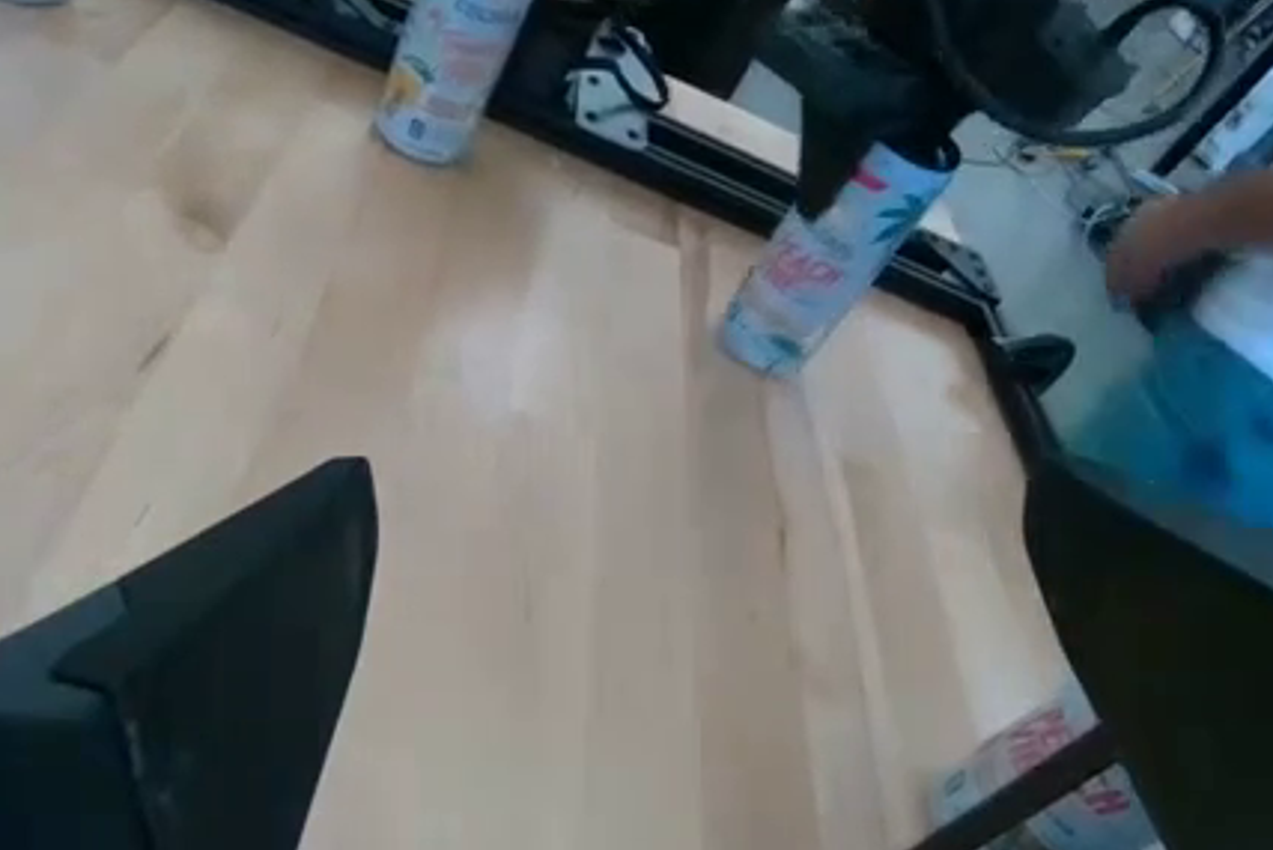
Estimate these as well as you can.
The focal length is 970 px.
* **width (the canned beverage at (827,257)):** 5.5 cm
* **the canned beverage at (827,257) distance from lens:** 50.8 cm
